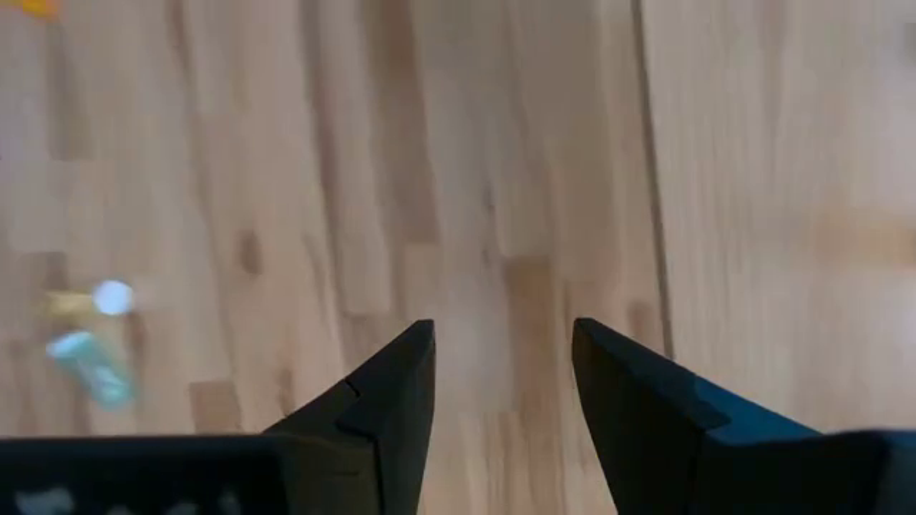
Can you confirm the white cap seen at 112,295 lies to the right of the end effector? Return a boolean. false
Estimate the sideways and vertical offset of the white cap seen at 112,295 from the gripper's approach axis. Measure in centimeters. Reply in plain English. Go 28.7 centimeters left and 9.7 centimeters down.
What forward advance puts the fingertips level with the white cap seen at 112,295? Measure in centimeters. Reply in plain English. 22.7 centimeters from the fingertips.
